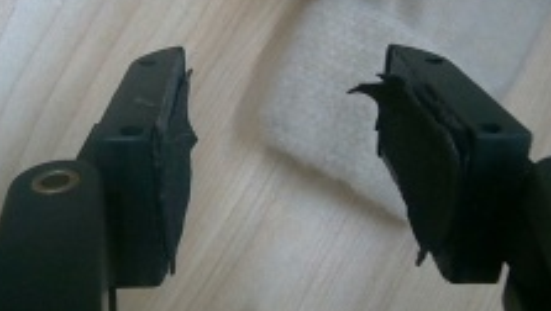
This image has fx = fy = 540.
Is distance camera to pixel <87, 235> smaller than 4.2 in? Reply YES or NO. YES
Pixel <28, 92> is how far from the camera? 168 mm from the camera.
